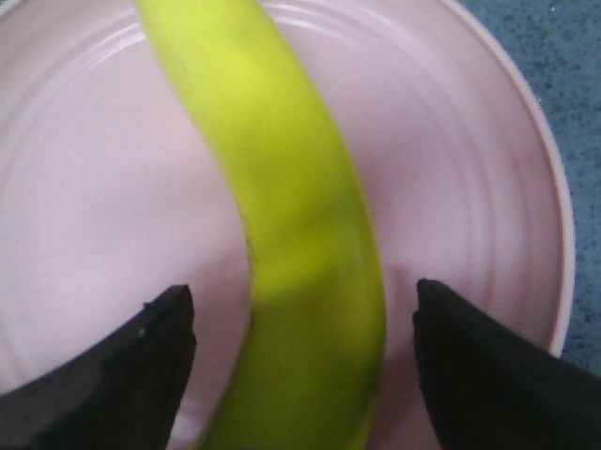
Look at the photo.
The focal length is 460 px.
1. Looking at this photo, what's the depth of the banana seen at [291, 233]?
roughly 5.6 inches
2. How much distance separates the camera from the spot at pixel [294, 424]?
roughly 5.1 inches
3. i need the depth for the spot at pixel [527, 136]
roughly 5.8 inches
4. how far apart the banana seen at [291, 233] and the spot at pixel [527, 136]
roughly 3.2 inches
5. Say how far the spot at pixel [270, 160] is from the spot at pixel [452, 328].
roughly 3.0 inches
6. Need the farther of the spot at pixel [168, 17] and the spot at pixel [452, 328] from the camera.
the spot at pixel [168, 17]
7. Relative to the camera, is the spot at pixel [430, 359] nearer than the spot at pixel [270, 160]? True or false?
true
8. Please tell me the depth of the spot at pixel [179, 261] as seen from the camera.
roughly 6.1 inches
